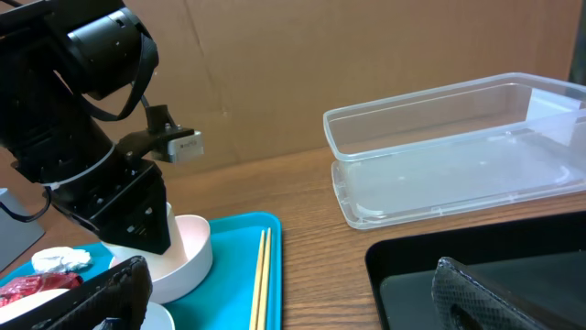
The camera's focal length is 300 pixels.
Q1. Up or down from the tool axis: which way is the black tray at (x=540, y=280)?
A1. In the gripper's own frame, pointing straight at the black tray at (x=540, y=280) requires the gripper to move down.

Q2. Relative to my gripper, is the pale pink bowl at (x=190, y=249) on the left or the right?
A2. Left, that's it.

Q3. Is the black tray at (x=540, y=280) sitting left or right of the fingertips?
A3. Going by the photo, right.

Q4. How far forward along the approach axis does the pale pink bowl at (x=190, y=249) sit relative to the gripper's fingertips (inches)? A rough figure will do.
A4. 8 inches in the pointing direction.

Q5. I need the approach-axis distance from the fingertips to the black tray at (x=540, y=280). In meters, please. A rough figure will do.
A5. 0.13 meters in the pointing direction.

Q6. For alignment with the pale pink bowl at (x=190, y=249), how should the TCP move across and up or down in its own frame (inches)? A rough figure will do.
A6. Move the gripper 5 inches to the left and 7 inches down.

